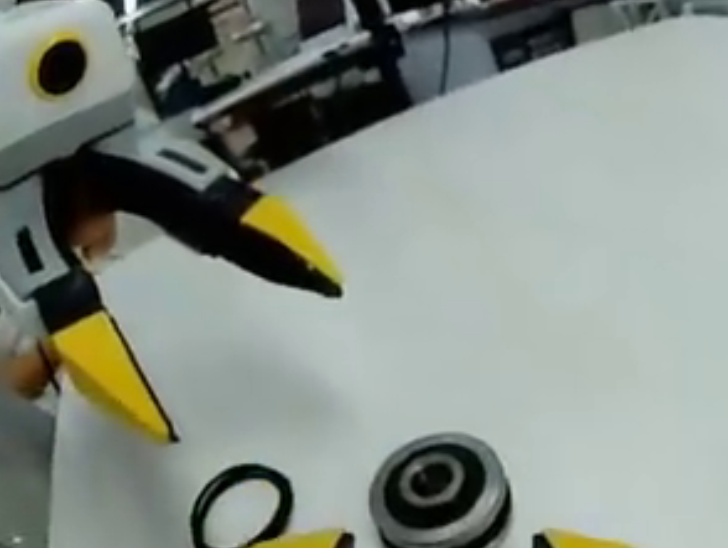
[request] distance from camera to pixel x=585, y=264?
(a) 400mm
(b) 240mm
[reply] b
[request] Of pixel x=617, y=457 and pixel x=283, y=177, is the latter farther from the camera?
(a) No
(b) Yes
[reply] b
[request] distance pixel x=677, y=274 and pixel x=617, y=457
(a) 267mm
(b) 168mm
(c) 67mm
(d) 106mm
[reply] d
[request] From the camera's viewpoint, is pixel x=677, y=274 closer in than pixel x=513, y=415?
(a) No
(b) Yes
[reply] a
